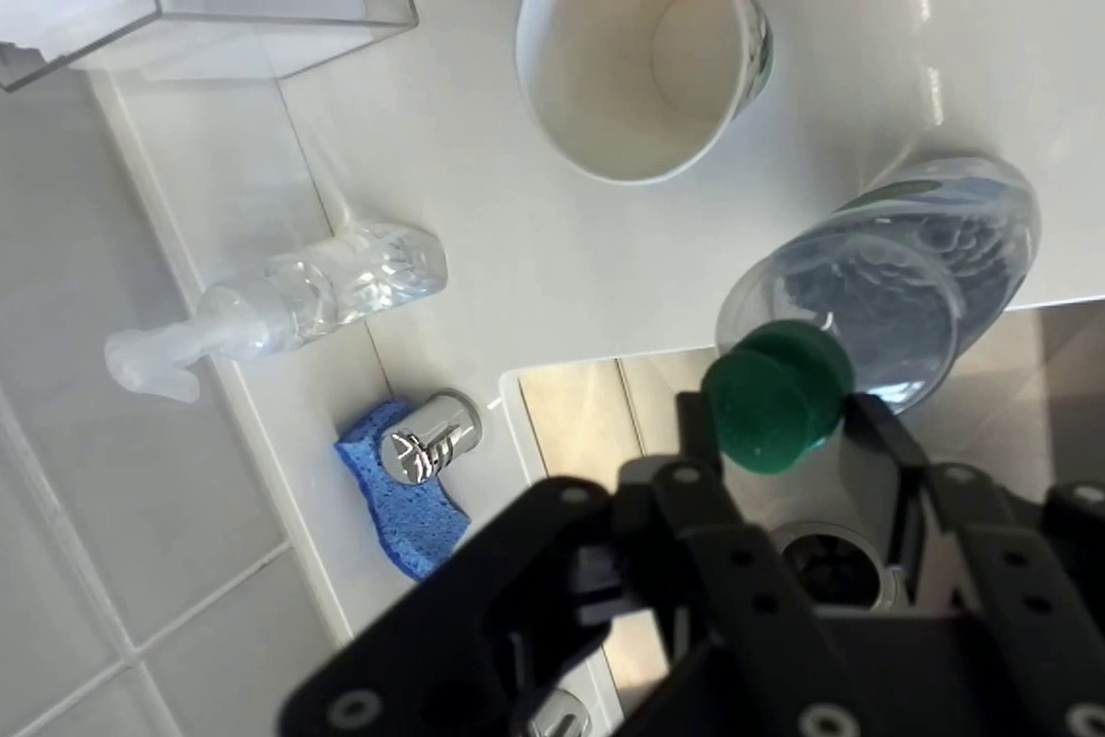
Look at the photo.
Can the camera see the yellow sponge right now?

no

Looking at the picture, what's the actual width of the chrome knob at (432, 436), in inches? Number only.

1.6

